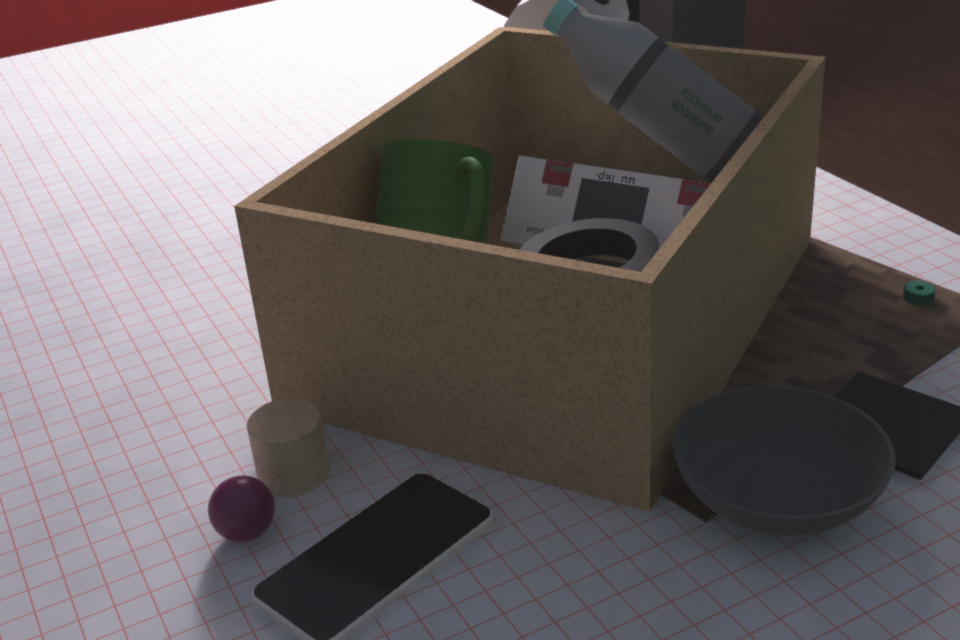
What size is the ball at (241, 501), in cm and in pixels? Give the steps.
Real size ≈ 4.1 cm
Endpoints: (241, 475), (241, 541)
Size in pixels = 541 - 475 = 66 px
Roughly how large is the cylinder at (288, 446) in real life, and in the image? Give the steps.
Real size ≈ 6.7 cm
Endpoints: (279, 399), (298, 495)
Size in pixels = sqrt((298 - 279)^2 + (495 - 399)^2) = 98 px
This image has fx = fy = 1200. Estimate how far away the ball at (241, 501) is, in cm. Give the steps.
Distance = focal length * real size / size in pixels = 1200 * 4.1 / 66 = 74.5 cm
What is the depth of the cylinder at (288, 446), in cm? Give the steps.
Distance = focal length * real size / size in pixels = 1200 * 6.7 / 98 = 82.0 cm
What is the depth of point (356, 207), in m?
0.93
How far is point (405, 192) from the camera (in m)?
0.90
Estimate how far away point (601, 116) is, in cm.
109.6
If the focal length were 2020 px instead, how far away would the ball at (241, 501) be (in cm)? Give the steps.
Distance = focal length * real size / size in pixels = 2020 * 4.1 / 66 = 125.5 cm
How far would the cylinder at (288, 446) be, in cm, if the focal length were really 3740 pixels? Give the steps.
Distance = focal length * real size / size in pixels = 3740 * 6.7 / 98 = 255.7 cm
